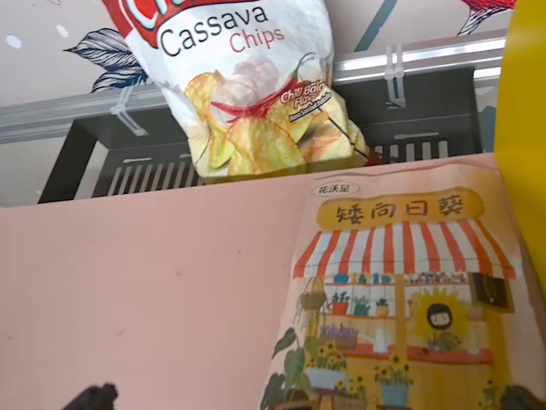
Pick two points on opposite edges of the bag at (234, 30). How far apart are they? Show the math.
True size ≈ 15.6 cm
Edge pixels: (138, 58), (324, 6)
Size in the image = √((324 - 138)² + (58 - 6)²) = 193 px
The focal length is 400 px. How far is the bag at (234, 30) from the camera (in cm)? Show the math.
Distance from the camera = focal length × true size / size in the image = 400 × 15.6 / 193 = 32.3 cm
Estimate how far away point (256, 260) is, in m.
0.222
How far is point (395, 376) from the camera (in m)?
0.156
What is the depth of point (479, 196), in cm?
20.9
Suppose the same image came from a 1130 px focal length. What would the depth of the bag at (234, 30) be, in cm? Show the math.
Distance from the camera = focal length × true size / size in the image = 1130 × 15.6 / 193 = 91.3 cm
